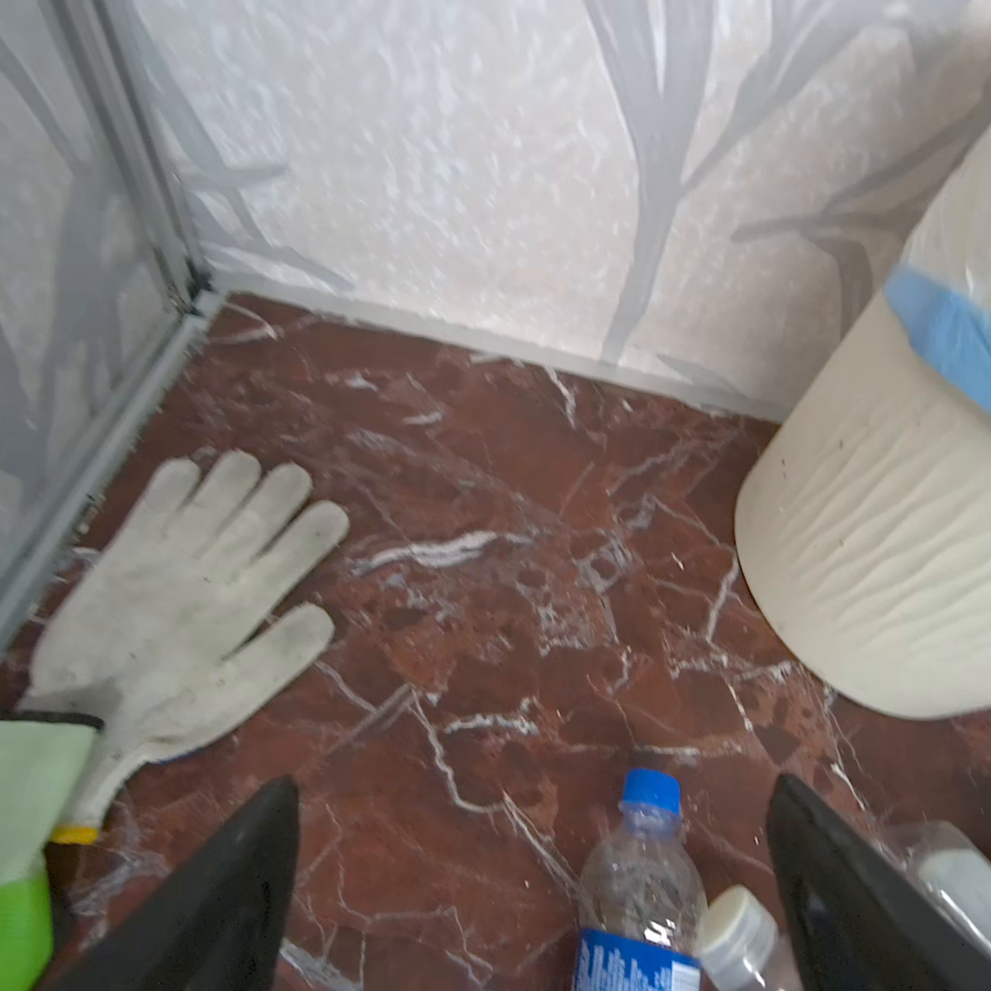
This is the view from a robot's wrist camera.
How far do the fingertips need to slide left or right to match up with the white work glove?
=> Estimate: 21.1 cm to the left.
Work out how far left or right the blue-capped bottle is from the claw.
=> I'd say 5.3 cm to the right.
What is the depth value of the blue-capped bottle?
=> It's roughly 25.8 cm from the lens.
